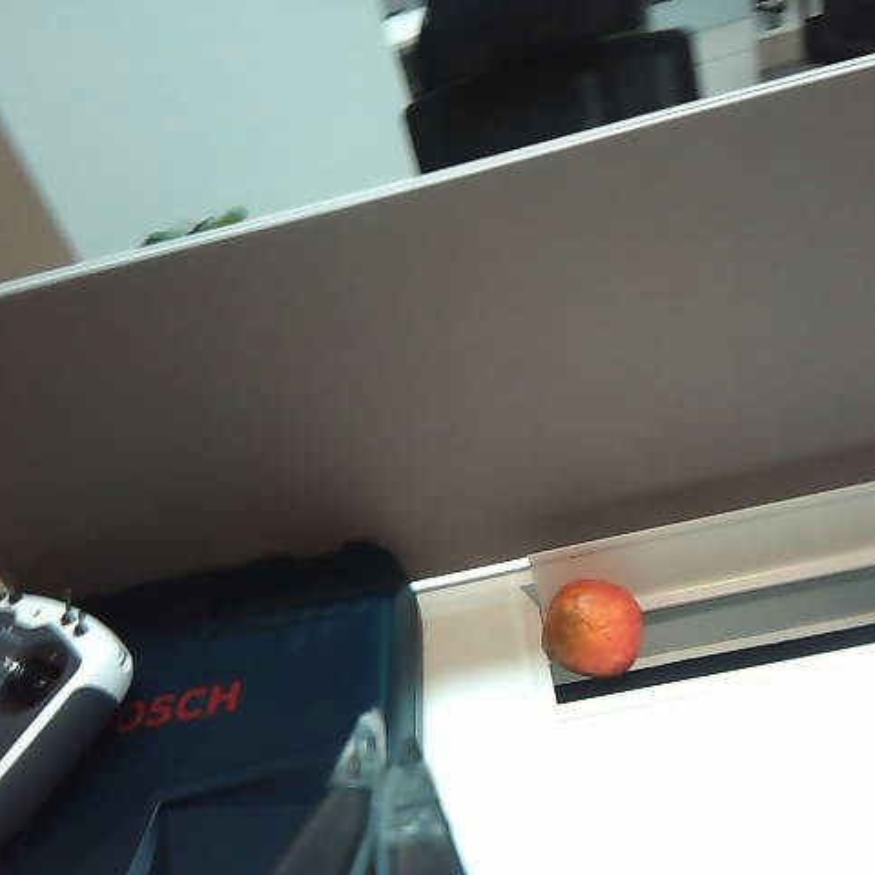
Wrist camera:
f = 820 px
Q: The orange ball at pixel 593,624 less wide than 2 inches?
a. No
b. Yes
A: a
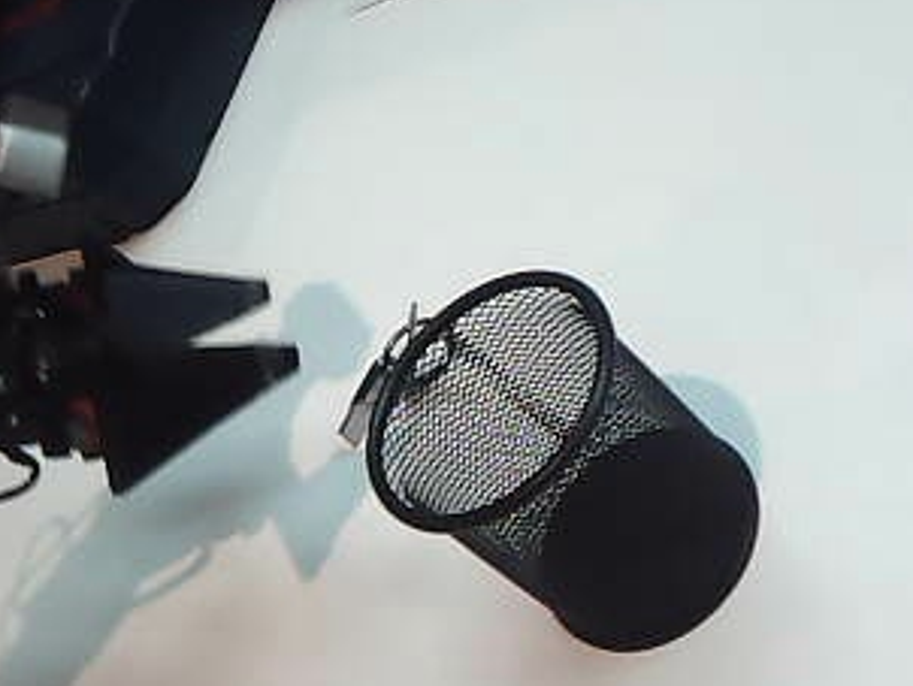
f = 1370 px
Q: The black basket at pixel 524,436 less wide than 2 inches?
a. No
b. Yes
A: a
